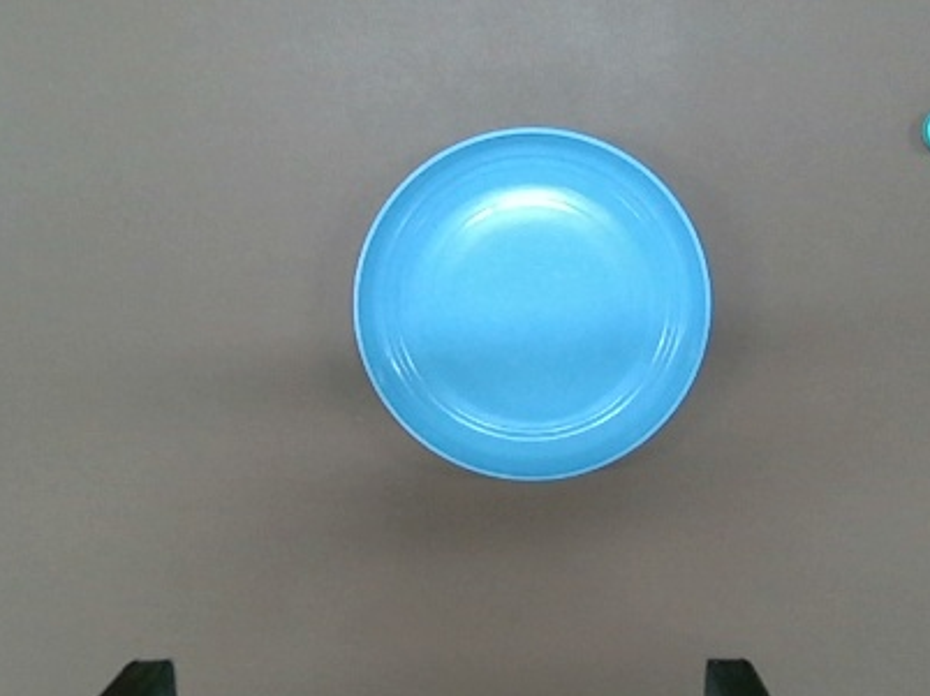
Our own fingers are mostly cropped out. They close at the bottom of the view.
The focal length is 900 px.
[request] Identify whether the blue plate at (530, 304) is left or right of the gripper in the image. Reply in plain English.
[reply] Right, as far as I can tell.
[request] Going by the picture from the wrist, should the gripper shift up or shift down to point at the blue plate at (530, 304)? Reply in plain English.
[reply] Up in the wrist-cam view.
